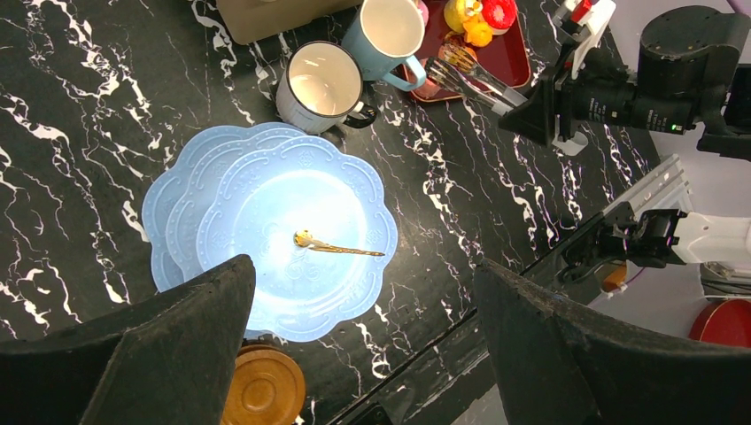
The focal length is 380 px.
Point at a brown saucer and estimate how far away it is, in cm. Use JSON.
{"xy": [267, 387], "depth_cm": 45.3}
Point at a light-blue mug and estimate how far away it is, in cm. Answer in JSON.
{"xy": [382, 42], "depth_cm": 44.3}
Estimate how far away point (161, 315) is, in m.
0.09
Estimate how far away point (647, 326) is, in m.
0.76
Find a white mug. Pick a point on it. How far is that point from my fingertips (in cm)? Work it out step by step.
Where the fingertips would meet: pixel (362, 261), depth ~ 14.9 cm
White mug: pixel (319, 90), depth ~ 42.7 cm
Forward = object depth - fingertip depth = 42.7 - 14.9 = 27.8 cm
Right of the fingertips ~ -5.3 cm
Down from the fingertips ~ -15.8 cm
Straight-line distance = sqrt(forward**2 + right**2 + down**2) = sqrt(27.8**2 + (-5.3)**2 + (-15.8)**2) = 32.4 cm
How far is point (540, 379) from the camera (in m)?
0.09
